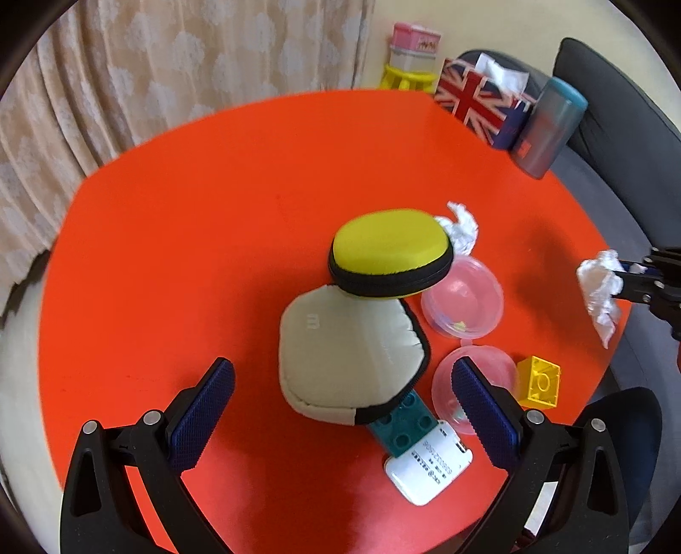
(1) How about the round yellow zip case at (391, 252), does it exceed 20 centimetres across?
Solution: no
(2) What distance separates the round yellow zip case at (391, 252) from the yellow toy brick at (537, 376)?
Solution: 13 centimetres
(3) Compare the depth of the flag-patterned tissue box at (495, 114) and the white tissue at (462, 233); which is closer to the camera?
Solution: the white tissue
